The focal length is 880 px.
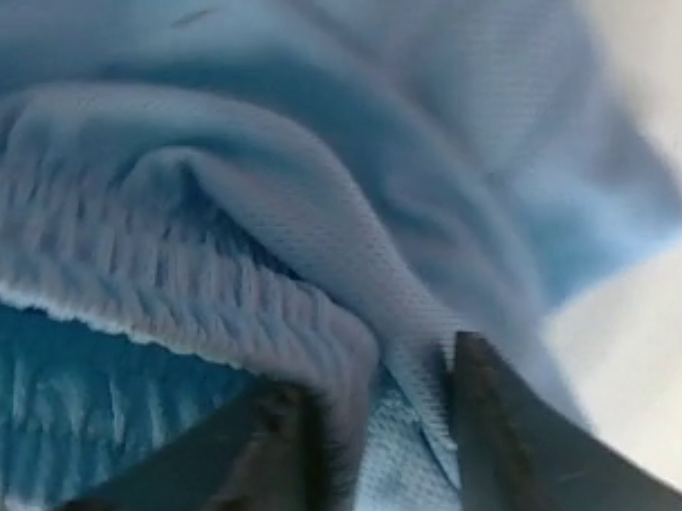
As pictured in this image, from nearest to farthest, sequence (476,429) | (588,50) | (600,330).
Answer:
(476,429) < (588,50) < (600,330)

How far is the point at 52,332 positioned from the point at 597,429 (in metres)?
0.139

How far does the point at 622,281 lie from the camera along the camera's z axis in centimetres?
21.3

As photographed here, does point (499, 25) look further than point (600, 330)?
No

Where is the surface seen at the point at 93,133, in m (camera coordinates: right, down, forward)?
(-0.043, -0.021, 0.157)

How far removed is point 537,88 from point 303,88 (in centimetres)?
4.7

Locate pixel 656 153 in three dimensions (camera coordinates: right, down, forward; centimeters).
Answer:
(6.8, -2.2, 18.4)

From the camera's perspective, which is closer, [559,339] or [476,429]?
[476,429]

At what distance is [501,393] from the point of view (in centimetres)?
11.1

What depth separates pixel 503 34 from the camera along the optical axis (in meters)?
0.174

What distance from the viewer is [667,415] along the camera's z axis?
22.6cm

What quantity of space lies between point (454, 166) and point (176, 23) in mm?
61

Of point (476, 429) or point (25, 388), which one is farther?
point (25, 388)

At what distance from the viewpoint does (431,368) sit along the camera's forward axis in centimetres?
14.6

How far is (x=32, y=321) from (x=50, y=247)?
3.0 centimetres

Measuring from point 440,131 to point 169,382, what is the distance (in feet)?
0.231

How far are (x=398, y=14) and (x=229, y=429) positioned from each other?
102 millimetres

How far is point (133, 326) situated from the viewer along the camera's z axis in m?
0.133

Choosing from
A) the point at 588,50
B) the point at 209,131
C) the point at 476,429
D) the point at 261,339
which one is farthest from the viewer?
the point at 588,50

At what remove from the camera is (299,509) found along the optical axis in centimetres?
11.5

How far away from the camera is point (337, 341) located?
0.454 feet

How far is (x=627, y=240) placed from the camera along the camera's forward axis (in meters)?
0.180

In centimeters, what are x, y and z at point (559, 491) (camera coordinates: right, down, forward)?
(2.0, 2.2, 8.0)
